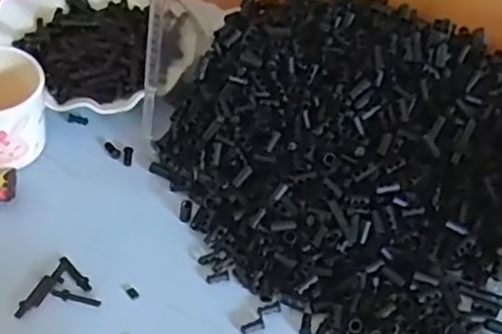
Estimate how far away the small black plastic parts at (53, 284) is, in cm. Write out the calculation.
Endpoints: (69, 259), (16, 317)
Real span ≈ 5.4 cm
Span in the image = √((69 - 16)² + (317 - 259)²) = 79 px
Focal length ≈ 650 px
Depth = focal length × real span / span in the image = 650 × 5.4 / 79 = 44.4 cm
